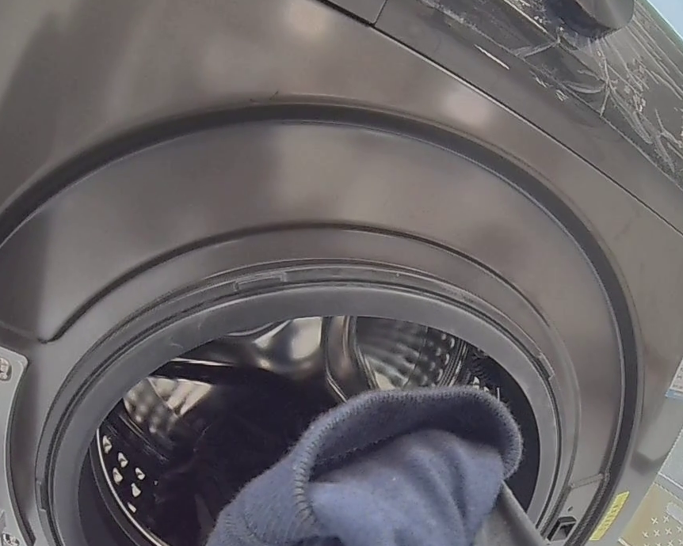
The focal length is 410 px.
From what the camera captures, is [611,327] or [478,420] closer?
[478,420]

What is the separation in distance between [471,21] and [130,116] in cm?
14.2

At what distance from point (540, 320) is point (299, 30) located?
0.191 m

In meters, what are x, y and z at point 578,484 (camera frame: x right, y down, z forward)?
(0.172, 0.168, 0.260)

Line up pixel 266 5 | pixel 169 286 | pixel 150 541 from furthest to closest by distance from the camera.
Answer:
pixel 150 541
pixel 169 286
pixel 266 5

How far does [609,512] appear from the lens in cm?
27.0

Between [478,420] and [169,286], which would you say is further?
[169,286]

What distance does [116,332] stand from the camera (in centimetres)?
16.9

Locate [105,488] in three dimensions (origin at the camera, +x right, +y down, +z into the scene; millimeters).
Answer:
(-165, 143, 253)

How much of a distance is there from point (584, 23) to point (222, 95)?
0.534 feet

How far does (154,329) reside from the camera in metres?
0.171

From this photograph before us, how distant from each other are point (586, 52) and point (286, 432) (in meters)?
0.509

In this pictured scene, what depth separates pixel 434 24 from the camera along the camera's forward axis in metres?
0.150

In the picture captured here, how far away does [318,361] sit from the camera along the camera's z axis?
50.3 centimetres

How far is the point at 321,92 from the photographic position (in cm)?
15.6

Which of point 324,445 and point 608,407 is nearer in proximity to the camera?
point 324,445

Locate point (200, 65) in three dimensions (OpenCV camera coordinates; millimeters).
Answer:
(-56, -76, 145)

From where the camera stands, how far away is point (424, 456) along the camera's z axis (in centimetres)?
6.9

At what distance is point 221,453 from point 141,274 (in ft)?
1.171

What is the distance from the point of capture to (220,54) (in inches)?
5.73

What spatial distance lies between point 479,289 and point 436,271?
0.027 m

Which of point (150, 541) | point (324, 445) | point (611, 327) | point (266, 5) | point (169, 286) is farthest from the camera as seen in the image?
point (150, 541)

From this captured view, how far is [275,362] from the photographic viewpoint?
1.617 ft
